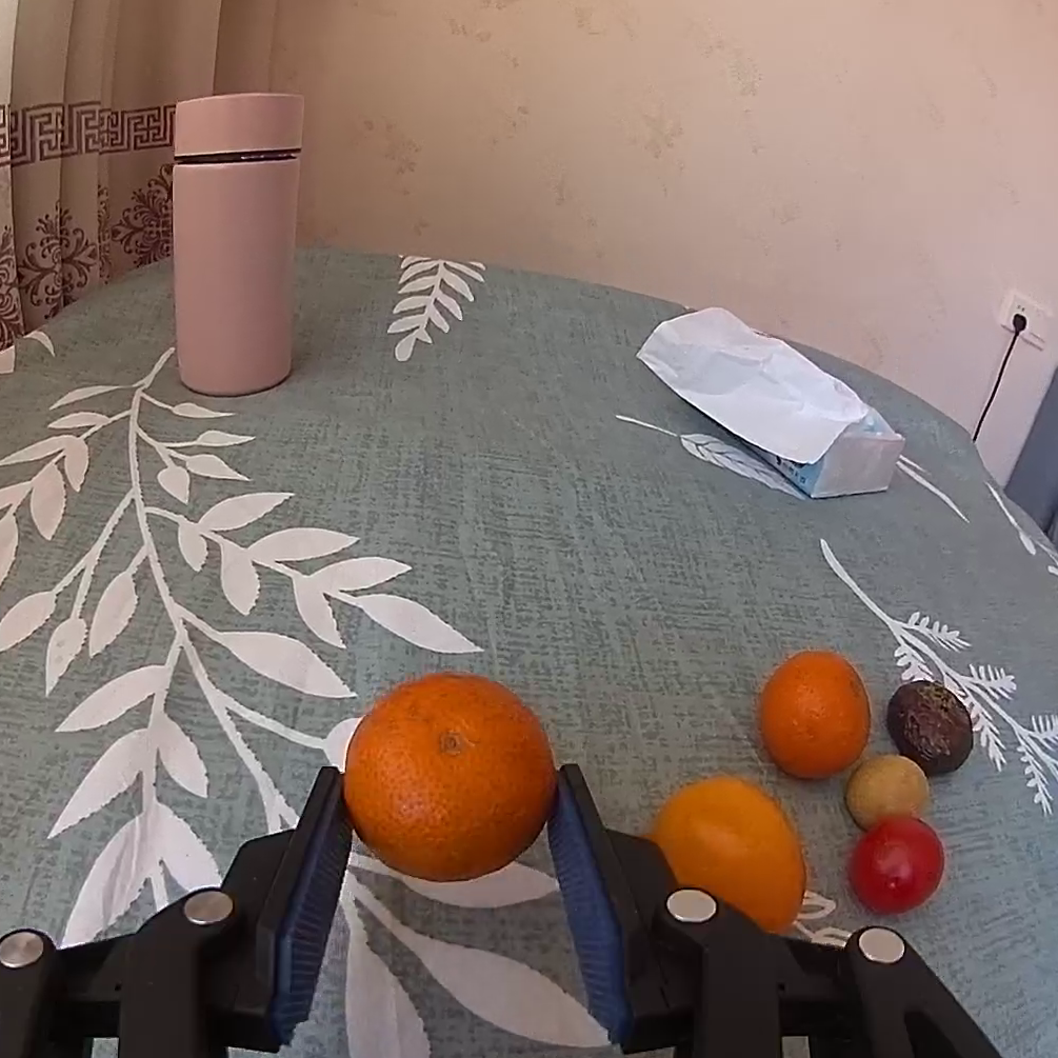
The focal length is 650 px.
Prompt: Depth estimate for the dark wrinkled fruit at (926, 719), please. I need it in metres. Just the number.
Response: 0.179

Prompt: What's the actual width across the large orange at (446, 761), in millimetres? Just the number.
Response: 36

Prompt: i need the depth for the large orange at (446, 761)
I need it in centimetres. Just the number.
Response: 10.3

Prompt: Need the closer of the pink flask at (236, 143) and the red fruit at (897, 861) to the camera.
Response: red fruit

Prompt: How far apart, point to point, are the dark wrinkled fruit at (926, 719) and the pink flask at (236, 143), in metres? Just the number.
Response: 0.364

